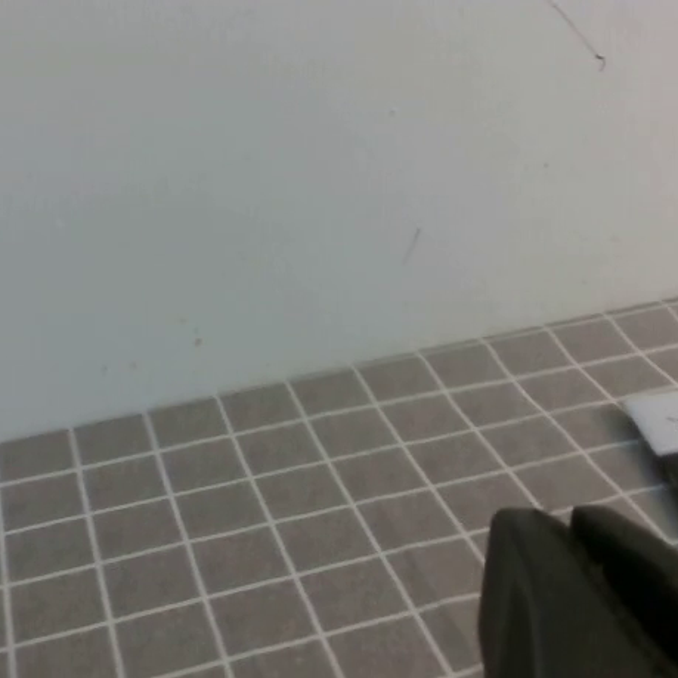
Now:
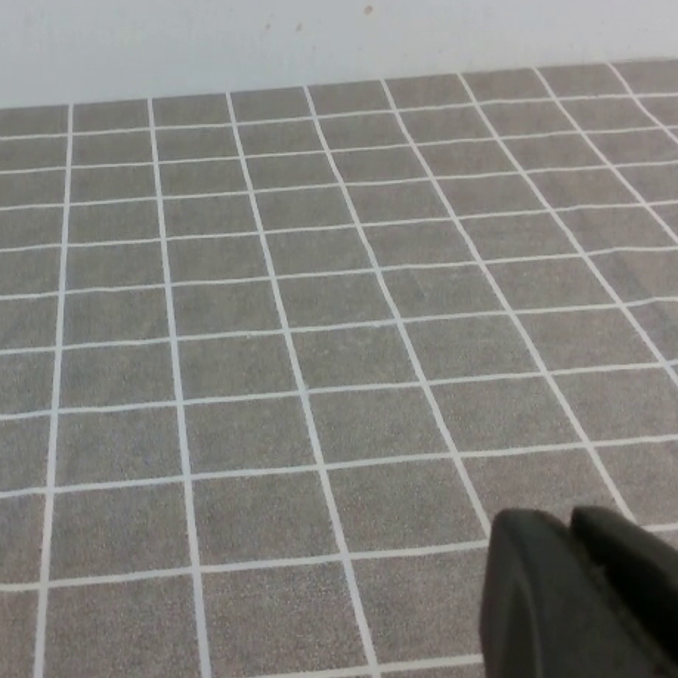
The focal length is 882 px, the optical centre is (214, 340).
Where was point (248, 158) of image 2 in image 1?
[97, 516]
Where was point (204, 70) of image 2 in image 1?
[46, 411]
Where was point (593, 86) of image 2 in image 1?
[409, 386]
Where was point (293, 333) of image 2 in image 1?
out of view
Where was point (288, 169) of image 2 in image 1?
[138, 525]
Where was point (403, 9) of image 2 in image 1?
[229, 338]
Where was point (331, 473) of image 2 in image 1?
out of view
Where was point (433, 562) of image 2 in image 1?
out of view
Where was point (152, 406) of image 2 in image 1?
out of view
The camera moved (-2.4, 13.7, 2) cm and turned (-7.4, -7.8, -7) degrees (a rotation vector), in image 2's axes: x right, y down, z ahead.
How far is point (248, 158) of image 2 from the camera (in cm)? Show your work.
Match in image 1: (97, 516)
Lens distortion: small
With the camera's turn undone = (97, 516) rotated by (7.4, 7.8, 7) degrees = (205, 391)
Parallax in y = 391 - 158 = 233 px
Pixels from centre = 391 - 340 = 51 px
Depth = (focal length × move down - pixels from centre × move ahead) / parallax = (882 × 13.7 - 51 × 2) / 233 = (12083.4 - 102) / 233 = 11981.4 / 233 = 51.4 cm
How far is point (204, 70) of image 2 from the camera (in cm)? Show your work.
Match in image 1: (46, 411)
Lens distortion: small
With the camera's turn undone = (46, 411) rotated by (7.4, 7.8, 7) degrees = (168, 283)
Parallax in y = 283 - 70 = 213 px
Pixels from centre = 283 - 340 = -57 px
Depth = (focal length × move down - pixels from centre × move ahead) / parallax = (882 × 13.7 - (-57) × 2) / 213 = (12083.4 - (-114)) / 213 = 12197.4 / 213 = 57.3 cm
